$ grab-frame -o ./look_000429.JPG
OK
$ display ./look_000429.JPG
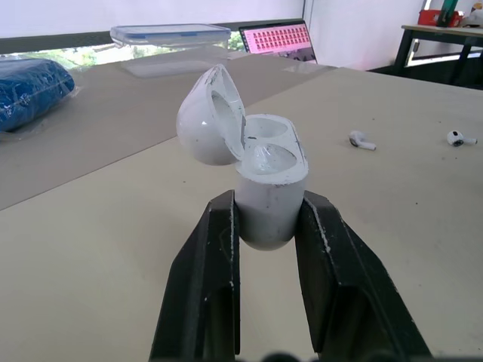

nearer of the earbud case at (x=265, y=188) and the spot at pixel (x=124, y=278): the earbud case at (x=265, y=188)
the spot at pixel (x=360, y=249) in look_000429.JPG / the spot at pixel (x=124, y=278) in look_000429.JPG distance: 0.131 m
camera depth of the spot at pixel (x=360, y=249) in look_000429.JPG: 0.068 m
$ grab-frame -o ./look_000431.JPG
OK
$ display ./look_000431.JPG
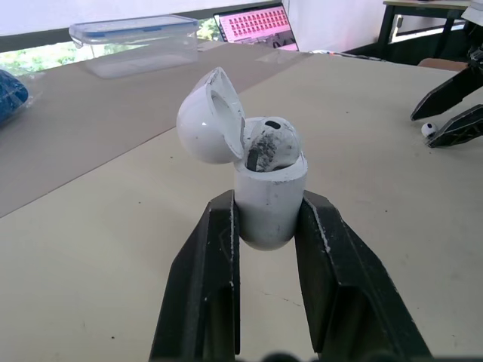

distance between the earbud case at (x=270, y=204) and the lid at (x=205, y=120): 0.027 m
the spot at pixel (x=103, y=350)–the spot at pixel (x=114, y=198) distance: 0.118 m
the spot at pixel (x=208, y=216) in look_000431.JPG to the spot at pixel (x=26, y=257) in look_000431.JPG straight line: 0.163 m
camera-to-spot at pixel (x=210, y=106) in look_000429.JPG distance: 0.070 m
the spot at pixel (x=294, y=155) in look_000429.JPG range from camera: 0.084 m
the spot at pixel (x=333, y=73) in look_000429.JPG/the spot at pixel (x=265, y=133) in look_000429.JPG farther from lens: the spot at pixel (x=333, y=73) in look_000429.JPG
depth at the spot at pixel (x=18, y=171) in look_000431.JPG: 0.256 m
